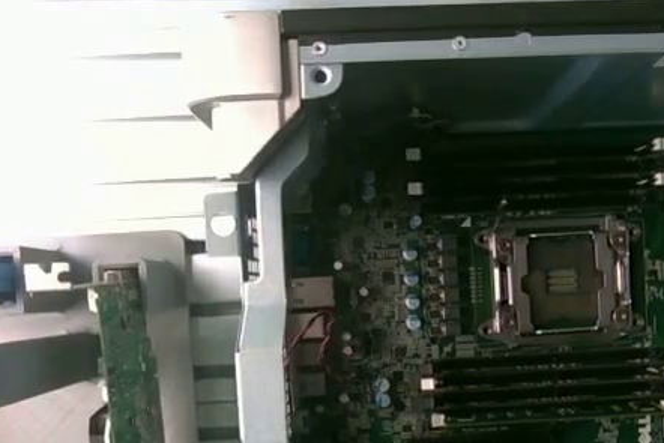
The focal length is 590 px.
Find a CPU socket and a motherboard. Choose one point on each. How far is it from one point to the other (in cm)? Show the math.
CPU socket: at (562, 269), depth ≈ 36.1 cm
Motherboard: at (535, 322), depth ≈ 36.0 cm
Difference in the image plane ≈ 3.6 cm
Depth difference = 36.1 - 36.0 = 0.1 cm
Straight-line distance = √(difference in the image plane² + depth difference²) = √(3.6² + 0.1²) = 3.6 cm
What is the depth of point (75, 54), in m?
0.369
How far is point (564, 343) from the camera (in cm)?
36.1
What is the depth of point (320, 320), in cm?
33.2
